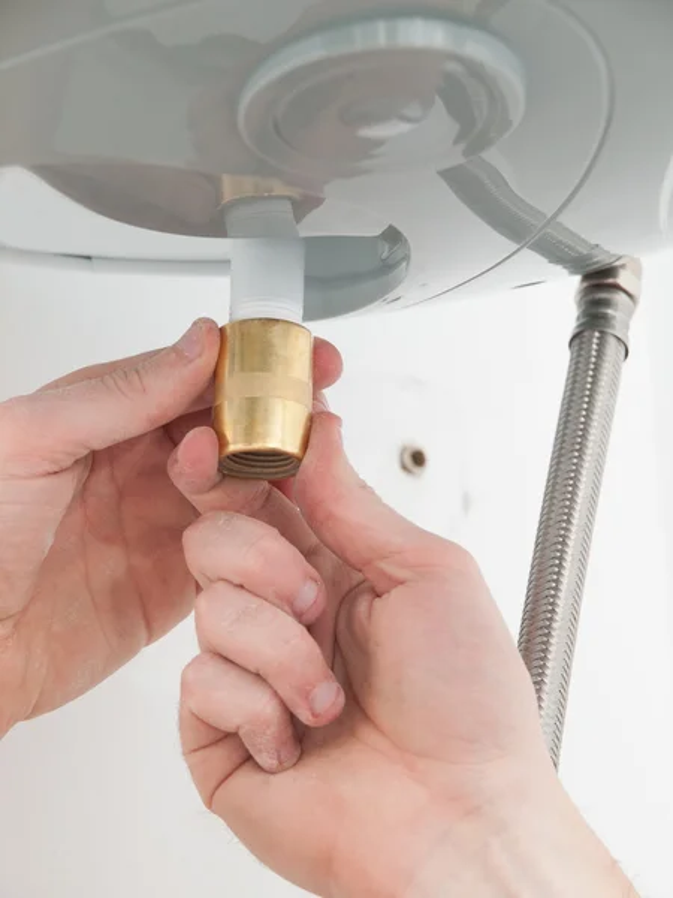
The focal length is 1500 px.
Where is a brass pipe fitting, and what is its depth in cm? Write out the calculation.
Position in the image: (263, 398)
Opposite edges: (259, 479), (268, 319)
Size in pixels = √((268 - 259)² + (479 - 319)²) = 160 px
Actual size ≈ 4.9 cm
Distance = focal length · actual size / size in pixels = 1500 · 4.9 / 160 = 45.9 cm
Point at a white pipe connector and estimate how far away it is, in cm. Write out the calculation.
Position in the image: (266, 261)
Opposite edges: (259, 198), (272, 318)
Size in pixels = √((272 - 259)² + (318 - 198)²) = 121 px
Actual size ≈ 3.7 cm
Distance = focal length · actual size / size in pixels = 1500 · 3.7 / 121 = 45.9 cm
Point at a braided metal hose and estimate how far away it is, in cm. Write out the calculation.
Position in the image: (578, 488)
Opposite edges: (555, 762), (618, 264)
Size in pixels = √((618 - 555)² + (762 - 264)²) = 502 px
Actual size ≈ 19.1 cm
Distance = focal length · actual size / size in pixels = 1500 · 19.1 / 502 = 57.1 cm
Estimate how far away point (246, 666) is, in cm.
48.8
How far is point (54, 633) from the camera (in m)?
0.580
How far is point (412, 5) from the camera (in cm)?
35.4
